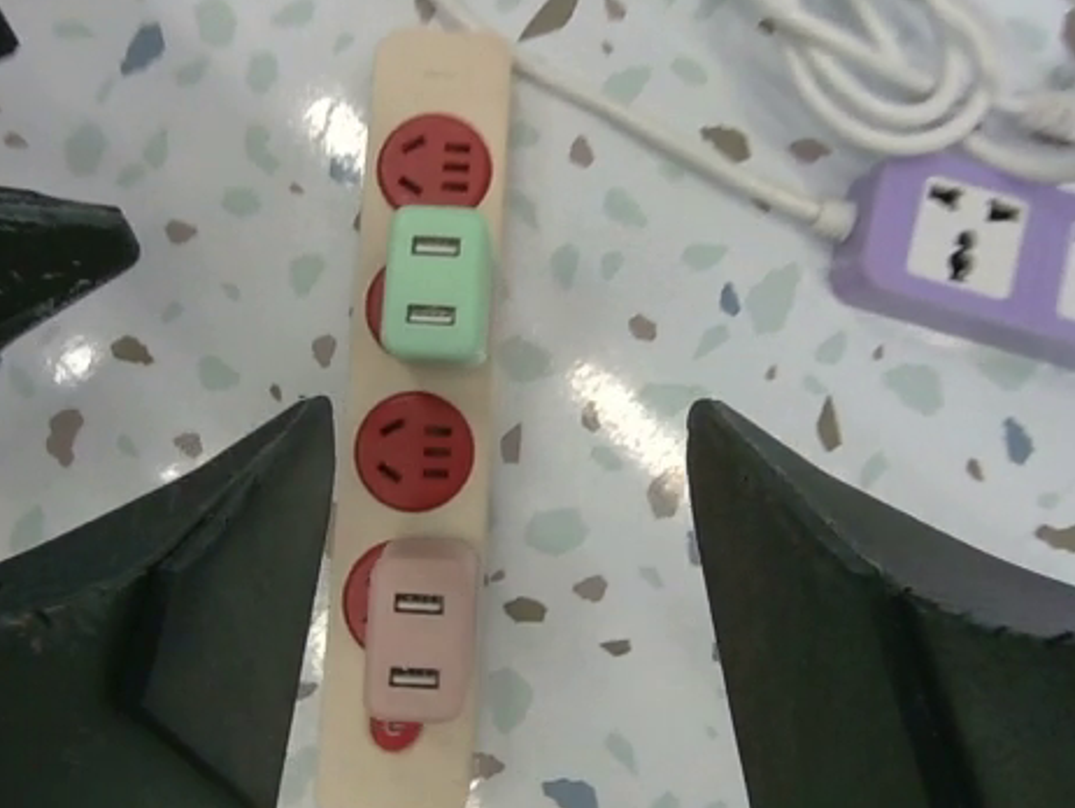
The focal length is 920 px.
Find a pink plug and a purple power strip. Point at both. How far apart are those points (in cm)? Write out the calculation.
Pink plug: at (408, 634), depth ~ 22.7 cm
Purple power strip: at (1057, 254), depth ~ 28.9 cm
Difference in the image plane ~ 22.2 cm
Depth difference = 28.9 - 22.7 = 6.2 cm
Straight-line distance = sqrt(difference in the image plane**2 + depth difference**2) = sqrt(22.2**2 + 6.2**2) = 23.0 cm
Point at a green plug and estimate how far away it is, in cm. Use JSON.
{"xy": [440, 282], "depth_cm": 23.6}
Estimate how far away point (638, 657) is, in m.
0.301
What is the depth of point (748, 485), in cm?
10.9
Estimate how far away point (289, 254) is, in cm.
31.9
